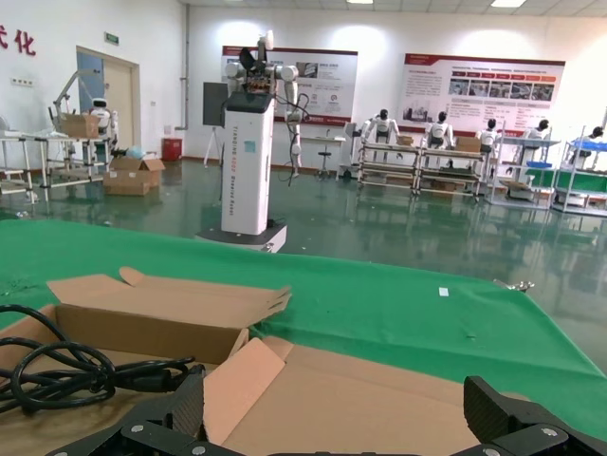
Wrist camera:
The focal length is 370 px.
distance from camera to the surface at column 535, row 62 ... 228.9in
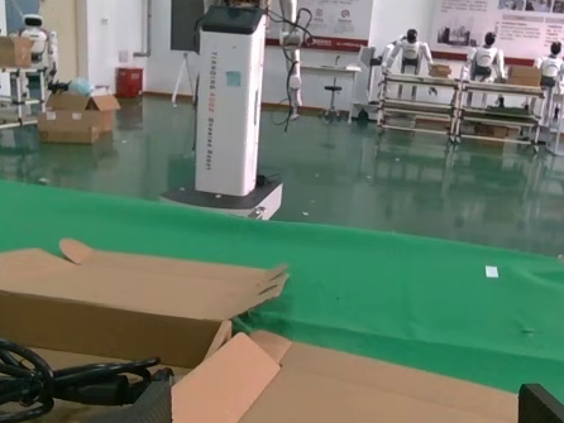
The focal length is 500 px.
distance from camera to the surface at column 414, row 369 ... 18.2in
